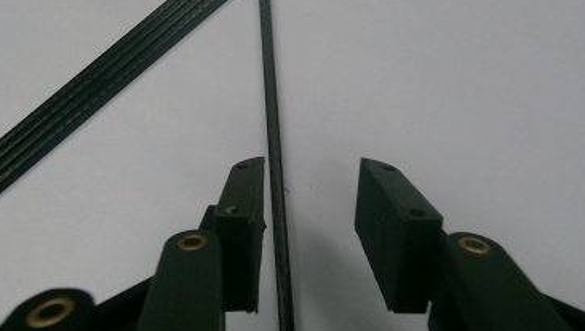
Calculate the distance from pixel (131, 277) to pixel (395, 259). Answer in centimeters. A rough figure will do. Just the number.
10

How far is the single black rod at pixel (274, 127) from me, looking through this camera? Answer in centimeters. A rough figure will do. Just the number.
15

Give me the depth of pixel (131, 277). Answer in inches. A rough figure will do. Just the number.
5

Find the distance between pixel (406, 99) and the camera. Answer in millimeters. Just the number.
157

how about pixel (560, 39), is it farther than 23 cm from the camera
no

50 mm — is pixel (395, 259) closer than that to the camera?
no

